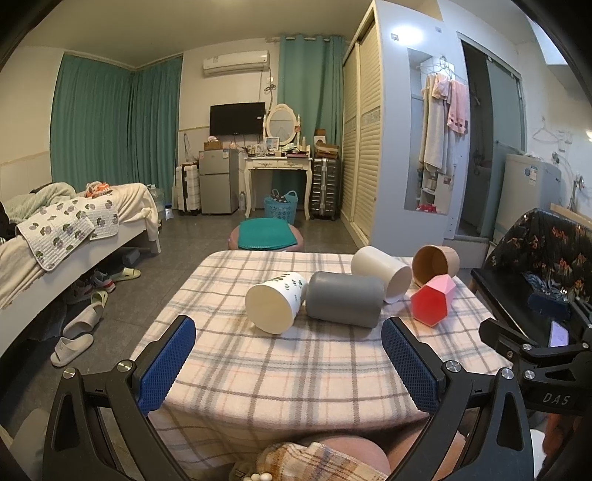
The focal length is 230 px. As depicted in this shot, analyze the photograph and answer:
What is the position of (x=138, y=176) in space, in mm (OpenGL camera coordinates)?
(-2396, 1243, -2948)

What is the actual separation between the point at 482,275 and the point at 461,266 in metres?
1.284

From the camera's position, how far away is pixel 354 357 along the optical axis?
25.4 centimetres

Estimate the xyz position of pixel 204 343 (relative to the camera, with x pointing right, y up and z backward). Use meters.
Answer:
(-0.109, -0.118, -0.271)

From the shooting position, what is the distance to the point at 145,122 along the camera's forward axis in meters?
2.582

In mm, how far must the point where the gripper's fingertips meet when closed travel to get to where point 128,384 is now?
94

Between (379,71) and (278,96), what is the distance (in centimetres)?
161.8

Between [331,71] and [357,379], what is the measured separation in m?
3.157

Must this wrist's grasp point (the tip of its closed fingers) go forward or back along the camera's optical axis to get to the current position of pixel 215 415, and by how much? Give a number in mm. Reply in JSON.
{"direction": "forward", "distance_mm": 49}

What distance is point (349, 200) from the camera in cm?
226.6

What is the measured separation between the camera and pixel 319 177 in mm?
2401

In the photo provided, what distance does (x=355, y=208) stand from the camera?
208.6 cm

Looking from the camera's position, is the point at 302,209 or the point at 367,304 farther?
the point at 302,209

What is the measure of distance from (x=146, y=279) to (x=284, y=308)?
1413 millimetres

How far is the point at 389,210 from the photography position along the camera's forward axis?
1.374m

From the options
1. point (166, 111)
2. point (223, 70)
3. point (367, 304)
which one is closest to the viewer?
point (367, 304)

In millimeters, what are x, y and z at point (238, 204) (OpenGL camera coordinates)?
(-655, 648, -2913)

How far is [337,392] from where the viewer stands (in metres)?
0.208

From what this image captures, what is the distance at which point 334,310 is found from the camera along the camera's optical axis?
0.290 m

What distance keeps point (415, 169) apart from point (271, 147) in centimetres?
180.9

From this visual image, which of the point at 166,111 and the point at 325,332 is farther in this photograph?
the point at 166,111

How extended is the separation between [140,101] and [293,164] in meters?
2.776

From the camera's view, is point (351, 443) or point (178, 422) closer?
point (351, 443)

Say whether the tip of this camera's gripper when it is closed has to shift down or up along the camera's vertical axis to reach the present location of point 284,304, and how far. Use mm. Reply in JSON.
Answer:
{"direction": "down", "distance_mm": 27}

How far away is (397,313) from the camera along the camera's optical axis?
0.327 metres

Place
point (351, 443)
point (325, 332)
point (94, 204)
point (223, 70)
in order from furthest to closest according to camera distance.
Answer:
1. point (223, 70)
2. point (94, 204)
3. point (325, 332)
4. point (351, 443)

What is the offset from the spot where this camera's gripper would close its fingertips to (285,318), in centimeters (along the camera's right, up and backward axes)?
(-0.3, -4.6, -14.7)
